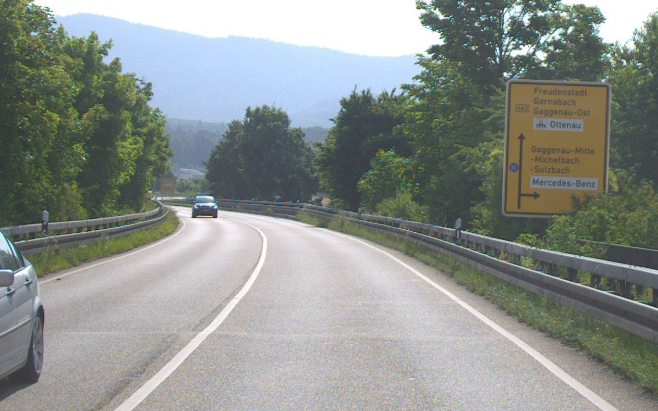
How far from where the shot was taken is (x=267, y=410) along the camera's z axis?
43.4 feet

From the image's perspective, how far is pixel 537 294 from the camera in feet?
82.9

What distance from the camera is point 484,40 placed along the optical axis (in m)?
56.1

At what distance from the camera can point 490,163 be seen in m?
44.9

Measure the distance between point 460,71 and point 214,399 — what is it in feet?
180

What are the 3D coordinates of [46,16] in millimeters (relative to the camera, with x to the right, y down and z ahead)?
(-6365, -4219, 40562)

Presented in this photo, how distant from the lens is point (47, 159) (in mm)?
41975

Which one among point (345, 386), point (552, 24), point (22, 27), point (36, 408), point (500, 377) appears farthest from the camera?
point (552, 24)

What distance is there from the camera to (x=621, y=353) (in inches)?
651

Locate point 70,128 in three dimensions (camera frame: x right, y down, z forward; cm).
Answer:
(-603, -177, 4188)

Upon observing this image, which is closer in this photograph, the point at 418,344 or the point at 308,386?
the point at 308,386

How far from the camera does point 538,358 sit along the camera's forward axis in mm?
17981

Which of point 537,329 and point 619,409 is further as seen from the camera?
point 537,329

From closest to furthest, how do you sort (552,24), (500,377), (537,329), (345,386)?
(345,386)
(500,377)
(537,329)
(552,24)

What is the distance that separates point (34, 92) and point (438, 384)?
2396 cm

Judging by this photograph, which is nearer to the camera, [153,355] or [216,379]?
[216,379]

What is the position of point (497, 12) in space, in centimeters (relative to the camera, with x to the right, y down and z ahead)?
(528, -601, 5604)

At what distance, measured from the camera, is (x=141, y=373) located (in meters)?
15.9

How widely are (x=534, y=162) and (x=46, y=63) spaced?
11108mm

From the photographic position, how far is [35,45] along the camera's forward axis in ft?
125

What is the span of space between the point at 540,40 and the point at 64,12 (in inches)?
768

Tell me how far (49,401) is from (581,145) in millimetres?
26960

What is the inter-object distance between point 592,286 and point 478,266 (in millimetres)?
15668
